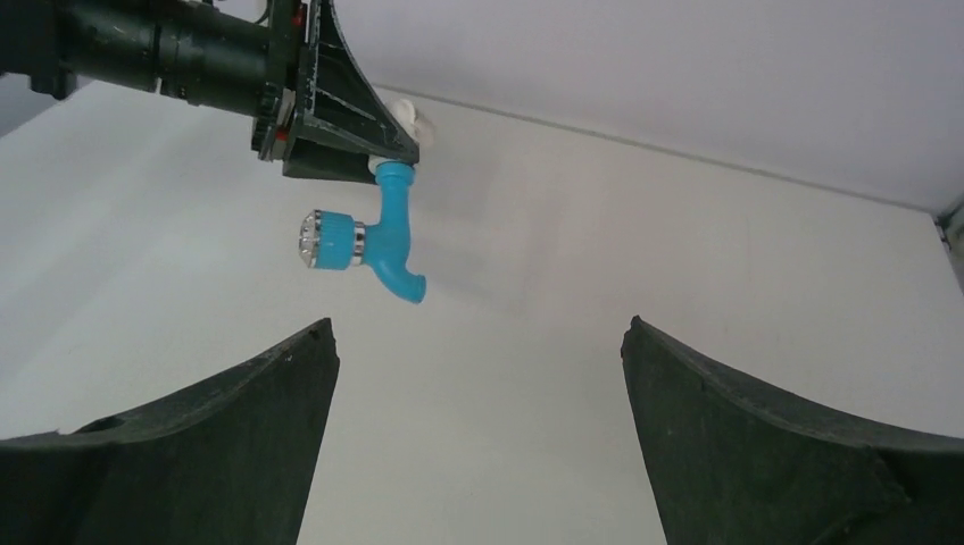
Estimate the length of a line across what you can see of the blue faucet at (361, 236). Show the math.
Real span ≈ 6.8 cm
Edge pixels: (301, 243), (409, 231)
Apparent span = √((409 − 301)² + (243 − 231)²) = 109 px
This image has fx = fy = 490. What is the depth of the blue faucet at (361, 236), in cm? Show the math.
Depth = focal length × real span / apparent span = 490 × 6.8 / 109 = 30.6 cm
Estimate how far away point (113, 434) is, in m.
0.068
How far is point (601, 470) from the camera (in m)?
0.381
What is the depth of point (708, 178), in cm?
61.4
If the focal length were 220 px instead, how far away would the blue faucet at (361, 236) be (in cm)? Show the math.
Depth = focal length × real span / apparent span = 220 × 6.8 / 109 = 13.7 cm
